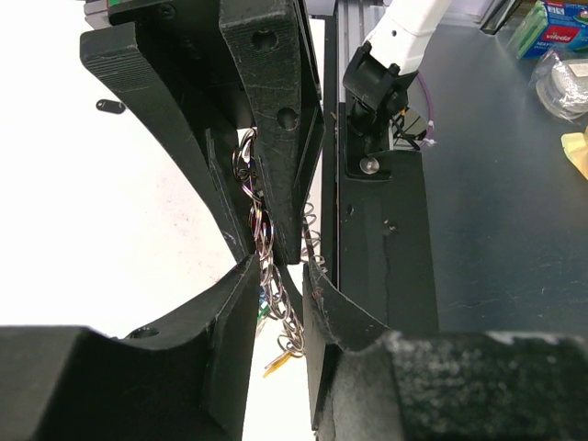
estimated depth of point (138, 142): 0.559m
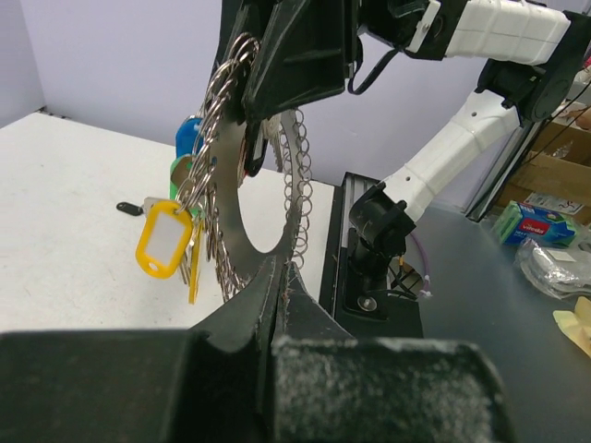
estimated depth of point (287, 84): 0.187m
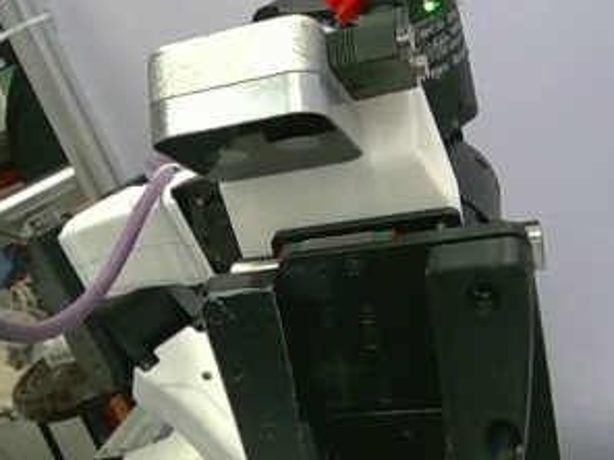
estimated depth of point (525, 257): 0.181m
